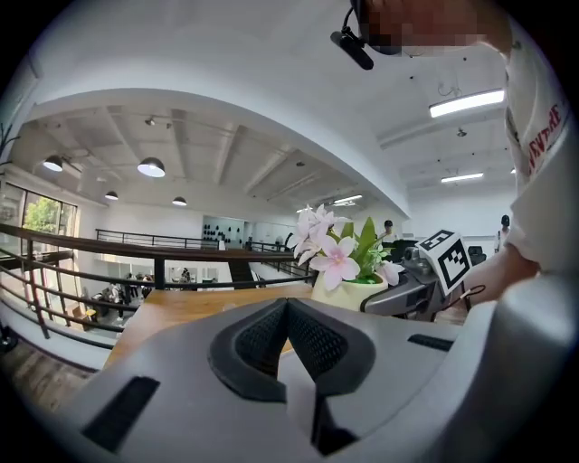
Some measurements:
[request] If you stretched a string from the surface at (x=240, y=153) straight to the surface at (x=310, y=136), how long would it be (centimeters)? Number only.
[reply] 338
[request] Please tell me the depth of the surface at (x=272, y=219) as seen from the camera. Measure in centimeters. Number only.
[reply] 730
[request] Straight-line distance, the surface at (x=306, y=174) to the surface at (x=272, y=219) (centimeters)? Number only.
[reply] 324
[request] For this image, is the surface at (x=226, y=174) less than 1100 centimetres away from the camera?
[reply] yes
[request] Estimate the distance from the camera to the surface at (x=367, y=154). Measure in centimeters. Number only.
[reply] 213
